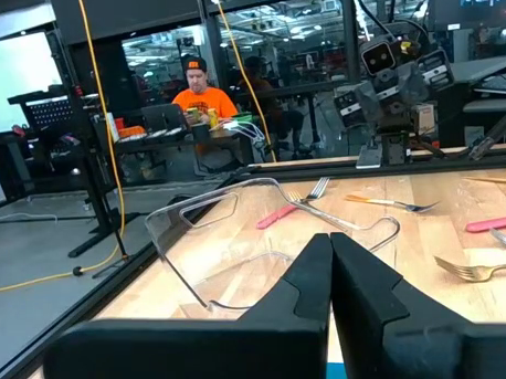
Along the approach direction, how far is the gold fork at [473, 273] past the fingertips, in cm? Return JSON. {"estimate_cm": 23.5}
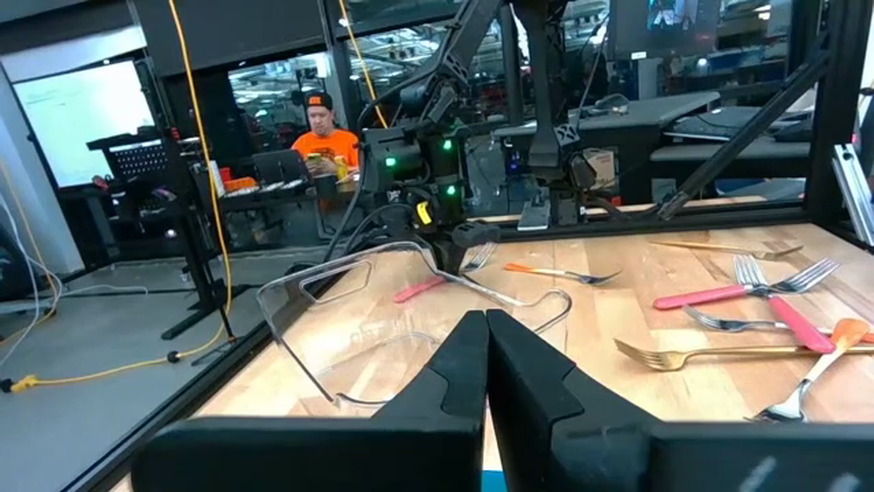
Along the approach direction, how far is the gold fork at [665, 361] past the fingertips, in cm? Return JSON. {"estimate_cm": 23.3}
